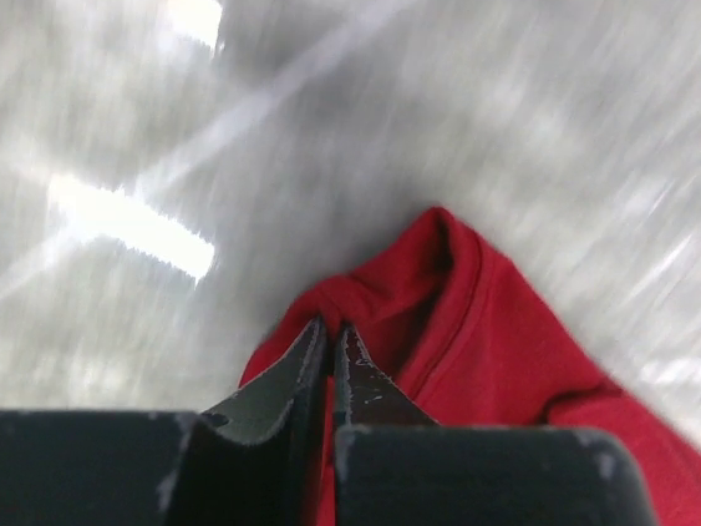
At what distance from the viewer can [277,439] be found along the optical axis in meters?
0.06

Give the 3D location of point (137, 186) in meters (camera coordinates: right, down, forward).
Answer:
(-0.058, -0.021, 0.132)

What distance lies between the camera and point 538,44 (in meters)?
0.13

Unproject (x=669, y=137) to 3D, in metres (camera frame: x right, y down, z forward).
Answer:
(0.098, -0.038, 0.148)

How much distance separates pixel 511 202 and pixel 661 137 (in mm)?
50

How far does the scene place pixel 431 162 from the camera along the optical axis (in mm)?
141

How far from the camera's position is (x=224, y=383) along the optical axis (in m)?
0.16

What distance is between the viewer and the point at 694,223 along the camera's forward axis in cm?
16.1

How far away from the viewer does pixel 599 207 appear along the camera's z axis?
0.505ft

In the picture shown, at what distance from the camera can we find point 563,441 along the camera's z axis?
0.107 feet

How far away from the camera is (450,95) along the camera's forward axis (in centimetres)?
13.4

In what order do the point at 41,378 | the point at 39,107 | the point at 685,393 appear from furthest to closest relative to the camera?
the point at 685,393
the point at 41,378
the point at 39,107

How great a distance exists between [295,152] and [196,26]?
0.04m

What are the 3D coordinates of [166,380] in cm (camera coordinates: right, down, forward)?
(-5.9, 3.8, 15.6)

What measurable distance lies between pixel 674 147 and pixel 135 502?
173 mm

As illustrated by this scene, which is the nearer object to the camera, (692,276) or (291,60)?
(291,60)

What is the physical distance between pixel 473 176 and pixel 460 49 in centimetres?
3.5

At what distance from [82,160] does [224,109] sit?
0.130 feet

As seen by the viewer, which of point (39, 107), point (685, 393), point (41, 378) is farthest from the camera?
point (685, 393)

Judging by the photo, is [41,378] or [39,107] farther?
[41,378]

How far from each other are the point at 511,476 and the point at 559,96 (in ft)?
0.44

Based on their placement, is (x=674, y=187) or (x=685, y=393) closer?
(x=674, y=187)

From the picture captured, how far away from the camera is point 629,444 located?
19.2 centimetres
